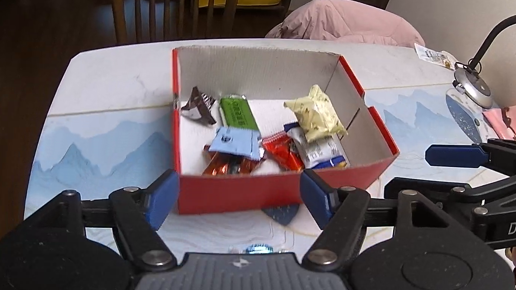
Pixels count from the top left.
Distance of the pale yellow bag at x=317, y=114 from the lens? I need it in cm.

It's 36.4 cm away.

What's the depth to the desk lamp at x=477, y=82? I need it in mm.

Maybe 691 mm.

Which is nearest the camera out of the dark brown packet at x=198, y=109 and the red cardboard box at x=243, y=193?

The red cardboard box.

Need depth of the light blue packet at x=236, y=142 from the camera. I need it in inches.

Its depth is about 13.4 in.

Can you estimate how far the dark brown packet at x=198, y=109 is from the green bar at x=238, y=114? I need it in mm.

I'd say 62 mm.

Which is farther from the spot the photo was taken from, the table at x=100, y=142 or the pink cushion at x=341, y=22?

The more distant is the pink cushion.

